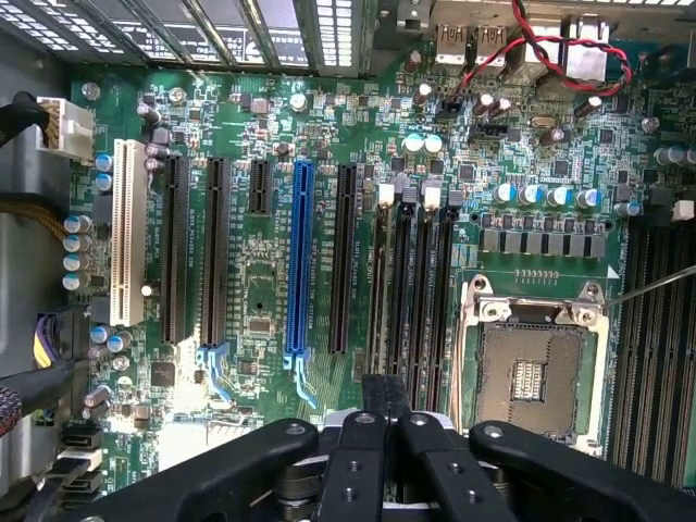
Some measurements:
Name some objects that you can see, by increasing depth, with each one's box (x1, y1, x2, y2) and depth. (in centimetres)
white PCI slot: [110, 139, 148, 326], 19.0 cm
cylindrical capacitor: [573, 96, 602, 119], 19.2 cm
cylindrical capacitor: [472, 94, 494, 117], 19.3 cm
cylindrical capacitor: [136, 102, 161, 125], 19.5 cm
cylindrical capacitor: [538, 127, 564, 146], 19.5 cm
black RAM slot: [160, 157, 189, 344], 19.7 cm
cylindrical capacitor: [63, 214, 92, 234], 19.8 cm
cylindrical capacitor: [62, 234, 91, 253], 19.8 cm
cylindrical capacitor: [63, 252, 90, 272], 19.9 cm
cylindrical capacitor: [575, 188, 600, 209], 19.9 cm
cylindrical capacitor: [493, 183, 513, 203], 19.9 cm
cylindrical capacitor: [654, 146, 686, 165], 19.9 cm
cylindrical capacitor: [518, 185, 539, 204], 19.9 cm
cylindrical capacitor: [546, 187, 569, 207], 20.0 cm
cylindrical capacitor: [62, 271, 91, 291], 20.0 cm
cylindrical capacitor: [614, 202, 642, 217], 20.0 cm
black PCIe slot: [200, 158, 229, 346], 20.1 cm
black PCIe slot: [328, 164, 357, 353], 20.2 cm
cylindrical capacitor: [107, 331, 133, 352], 20.2 cm
cylindrical capacitor: [84, 385, 111, 408], 20.5 cm

